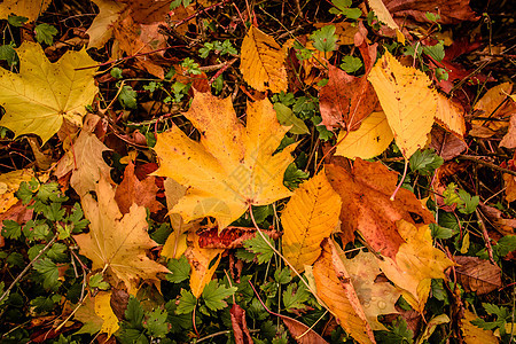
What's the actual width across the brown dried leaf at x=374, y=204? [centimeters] 8.9 centimetres
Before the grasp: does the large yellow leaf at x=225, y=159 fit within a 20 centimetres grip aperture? yes
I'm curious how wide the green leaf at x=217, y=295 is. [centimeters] 3.0 centimetres
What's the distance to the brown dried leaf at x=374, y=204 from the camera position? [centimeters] 31.6 centimetres
